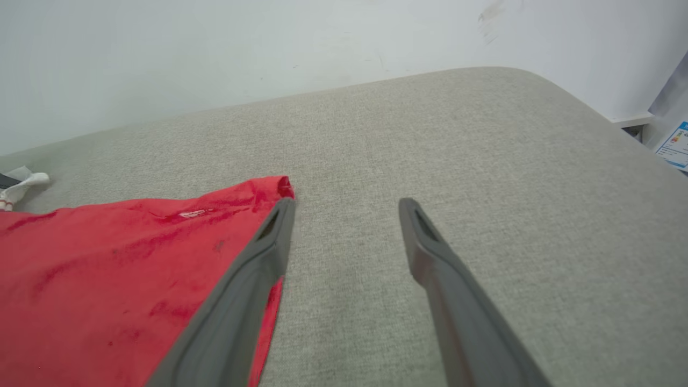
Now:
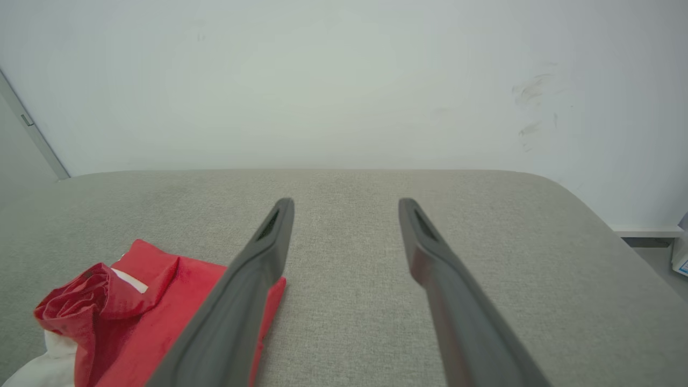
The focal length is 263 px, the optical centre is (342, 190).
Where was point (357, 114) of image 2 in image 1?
[261, 20]
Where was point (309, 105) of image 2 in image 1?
[189, 18]
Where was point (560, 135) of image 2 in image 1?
[527, 14]
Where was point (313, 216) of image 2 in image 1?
[185, 181]
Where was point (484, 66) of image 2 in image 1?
out of view
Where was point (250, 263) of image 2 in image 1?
on the gripper
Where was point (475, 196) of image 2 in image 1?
[430, 105]
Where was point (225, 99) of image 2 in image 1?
[68, 32]
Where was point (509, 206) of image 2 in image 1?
[478, 111]
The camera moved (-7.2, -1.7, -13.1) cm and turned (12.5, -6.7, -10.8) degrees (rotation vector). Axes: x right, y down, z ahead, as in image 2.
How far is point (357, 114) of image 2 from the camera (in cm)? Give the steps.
In image 1: (261, 20)
Lens distortion: small
Without the rotation = (261, 20) rotated by (-12.5, 6.7, 10.8) degrees = (324, 87)
Disparity in x = 324 - 357 = -33 px
Pixels from centre = 324 - 342 = -18 px
Depth = (focal length * move right - pixels from centre * move ahead) / disparity = (263 * (-7.2) - (-18) * (-13.1)) / (-33) = (-1893.6 - 235.8) / (-33) = -2129.4 / (-33) = 64.5 cm
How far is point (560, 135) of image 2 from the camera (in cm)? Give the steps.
In image 1: (527, 14)
Lens distortion: too large to triangulate
Estimated depth ~ 60.7 cm
